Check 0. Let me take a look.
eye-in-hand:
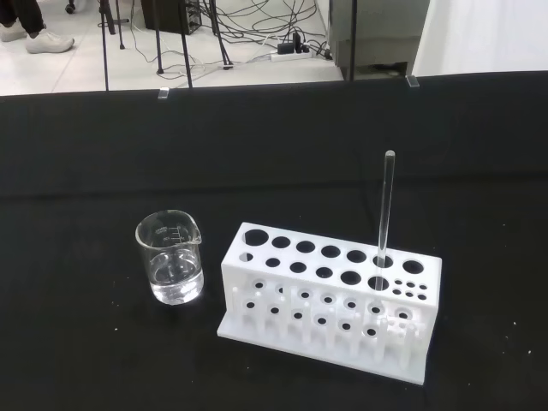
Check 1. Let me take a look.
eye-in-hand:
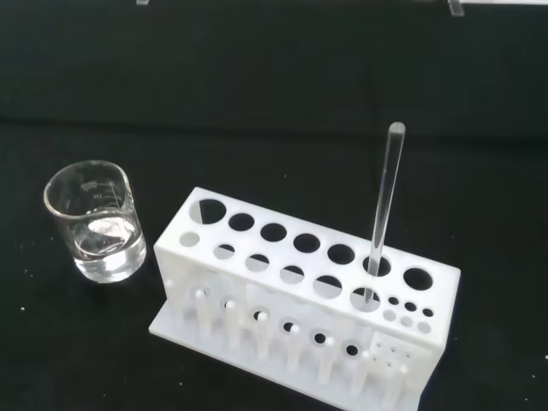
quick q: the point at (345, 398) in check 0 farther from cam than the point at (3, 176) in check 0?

Nope

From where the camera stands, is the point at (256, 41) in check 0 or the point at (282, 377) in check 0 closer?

The point at (282, 377) in check 0

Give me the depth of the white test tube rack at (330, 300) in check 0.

54.6 cm

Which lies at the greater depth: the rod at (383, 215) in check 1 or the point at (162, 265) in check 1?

The point at (162, 265) in check 1

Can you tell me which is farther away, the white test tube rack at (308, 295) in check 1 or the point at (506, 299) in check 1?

The point at (506, 299) in check 1

